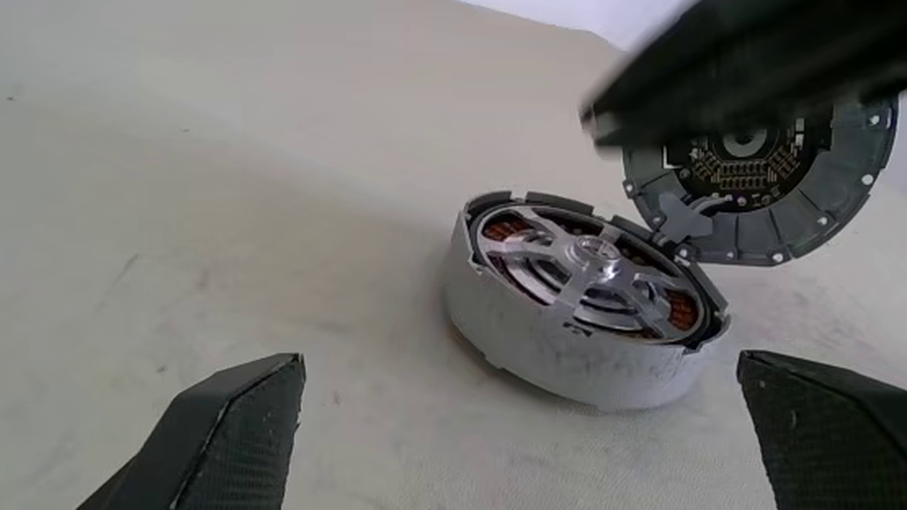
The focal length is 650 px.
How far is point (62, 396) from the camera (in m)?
0.146
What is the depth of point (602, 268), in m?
0.196
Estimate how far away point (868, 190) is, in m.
0.178
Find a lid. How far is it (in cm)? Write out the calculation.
Pixel: (762, 196)
Opposite edges: (645, 218), (882, 169)
Apparent size = sqrt((882 - 645)^2 + (218 - 169)^2) = 242 px
True size ≈ 7.0 cm
Depth = focal length * true size / apparent size = 650 * 7.0 / 242 = 18.8 cm
